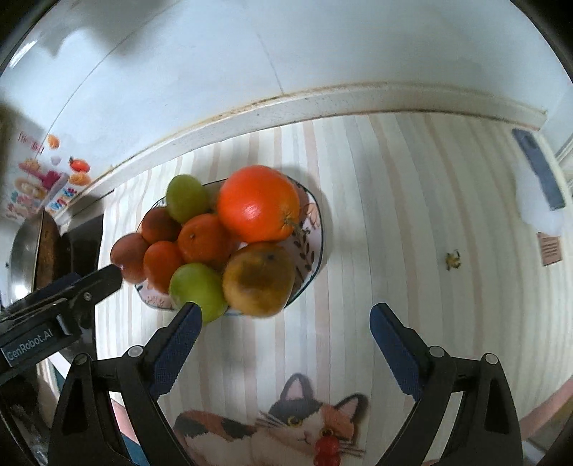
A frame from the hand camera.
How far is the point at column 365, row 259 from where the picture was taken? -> 21.7 centimetres.
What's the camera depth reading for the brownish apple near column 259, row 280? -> 16.1 centimetres.
